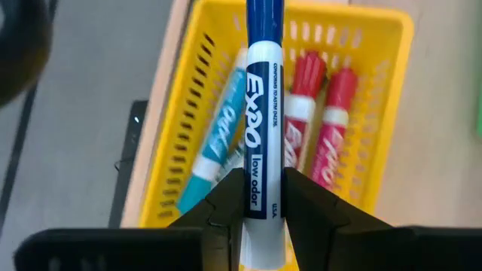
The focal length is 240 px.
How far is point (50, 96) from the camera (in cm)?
133.7
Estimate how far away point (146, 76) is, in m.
1.203
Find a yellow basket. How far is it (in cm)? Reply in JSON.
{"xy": [358, 36], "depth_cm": 13.0}
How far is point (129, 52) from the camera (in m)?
1.240
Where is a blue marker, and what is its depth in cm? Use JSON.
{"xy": [212, 156], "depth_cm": 15.5}
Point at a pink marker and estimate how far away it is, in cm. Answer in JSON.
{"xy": [342, 89], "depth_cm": 14.1}
